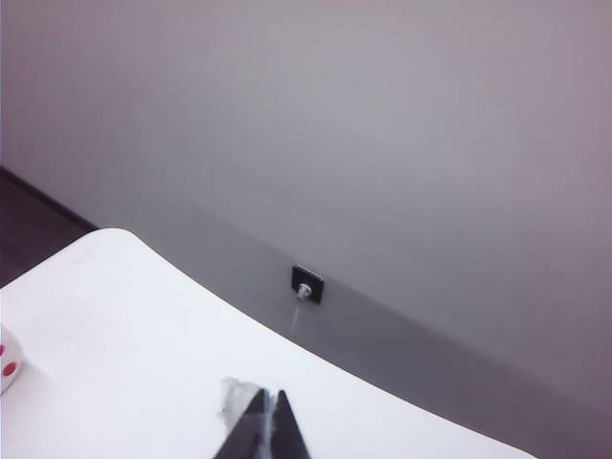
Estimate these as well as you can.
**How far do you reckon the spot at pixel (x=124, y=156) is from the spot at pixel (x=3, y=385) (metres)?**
0.859

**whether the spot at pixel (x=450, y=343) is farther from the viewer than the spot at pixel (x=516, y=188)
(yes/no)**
Yes

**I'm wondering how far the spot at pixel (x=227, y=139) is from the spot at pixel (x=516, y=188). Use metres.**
0.597

